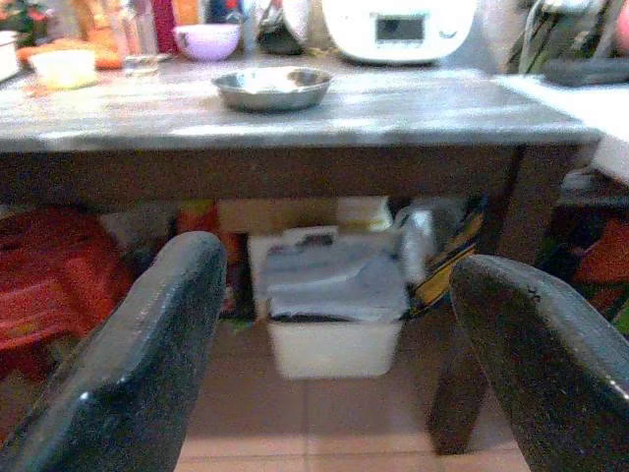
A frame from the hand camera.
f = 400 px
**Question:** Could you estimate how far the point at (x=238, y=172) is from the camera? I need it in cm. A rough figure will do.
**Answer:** 45 centimeters from the camera.

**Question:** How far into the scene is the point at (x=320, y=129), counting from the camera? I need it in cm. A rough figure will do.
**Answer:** Roughly 43 centimeters.

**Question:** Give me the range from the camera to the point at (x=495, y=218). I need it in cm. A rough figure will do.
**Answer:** About 54 centimeters.

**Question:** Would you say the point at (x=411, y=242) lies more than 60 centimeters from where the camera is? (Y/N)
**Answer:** Y

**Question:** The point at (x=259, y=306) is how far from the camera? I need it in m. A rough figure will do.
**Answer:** It's 1.16 meters away.

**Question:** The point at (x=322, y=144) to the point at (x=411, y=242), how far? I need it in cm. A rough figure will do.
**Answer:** About 66 centimeters apart.

